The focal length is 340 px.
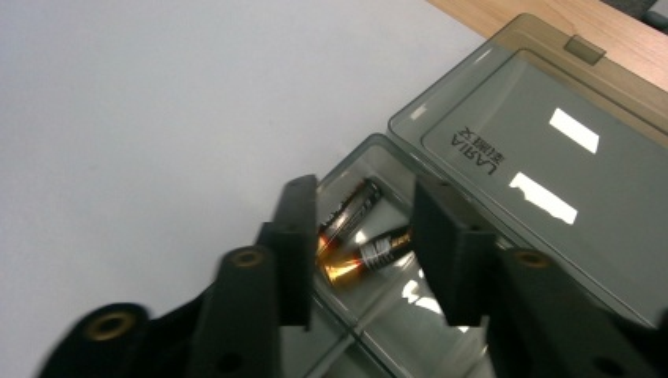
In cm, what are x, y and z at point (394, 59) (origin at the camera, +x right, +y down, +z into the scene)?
(3.7, -7.9, 20.8)

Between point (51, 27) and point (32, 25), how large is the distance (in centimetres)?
1.4

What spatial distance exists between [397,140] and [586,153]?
0.109 m

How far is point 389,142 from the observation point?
0.151 m

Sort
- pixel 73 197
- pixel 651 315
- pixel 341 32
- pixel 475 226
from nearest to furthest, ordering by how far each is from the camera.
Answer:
1. pixel 475 226
2. pixel 651 315
3. pixel 73 197
4. pixel 341 32

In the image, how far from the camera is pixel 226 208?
18.1 centimetres

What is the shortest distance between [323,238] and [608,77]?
186 mm

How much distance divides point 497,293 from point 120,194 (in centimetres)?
19.1

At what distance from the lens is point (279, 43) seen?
216 millimetres

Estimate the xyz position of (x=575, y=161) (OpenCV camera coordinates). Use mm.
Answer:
(127, -14, 178)

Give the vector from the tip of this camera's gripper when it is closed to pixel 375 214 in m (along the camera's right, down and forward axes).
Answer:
(0.012, 0.007, 0.060)

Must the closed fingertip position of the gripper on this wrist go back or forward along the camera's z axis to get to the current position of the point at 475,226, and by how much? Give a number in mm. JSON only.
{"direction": "back", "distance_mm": 37}

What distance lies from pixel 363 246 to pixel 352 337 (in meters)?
0.041

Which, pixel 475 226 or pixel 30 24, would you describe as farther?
pixel 30 24

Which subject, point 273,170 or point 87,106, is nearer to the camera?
point 273,170

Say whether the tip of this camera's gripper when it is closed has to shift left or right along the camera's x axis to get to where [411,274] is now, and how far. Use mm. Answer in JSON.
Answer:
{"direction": "right", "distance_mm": 28}

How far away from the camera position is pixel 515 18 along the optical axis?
0.686ft

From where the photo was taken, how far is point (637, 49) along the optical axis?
20.4cm

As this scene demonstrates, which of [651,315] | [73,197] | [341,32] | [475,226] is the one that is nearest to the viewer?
[475,226]

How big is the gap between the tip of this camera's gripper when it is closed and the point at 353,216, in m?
0.050

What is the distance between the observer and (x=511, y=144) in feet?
0.591

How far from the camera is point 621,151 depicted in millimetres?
179

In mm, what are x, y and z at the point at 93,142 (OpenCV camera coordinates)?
(-140, -27, 199)

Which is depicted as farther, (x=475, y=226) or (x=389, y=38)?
(x=389, y=38)

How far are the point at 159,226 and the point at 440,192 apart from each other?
0.491 feet

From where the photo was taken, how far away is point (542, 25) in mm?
206

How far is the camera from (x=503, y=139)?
0.180 meters
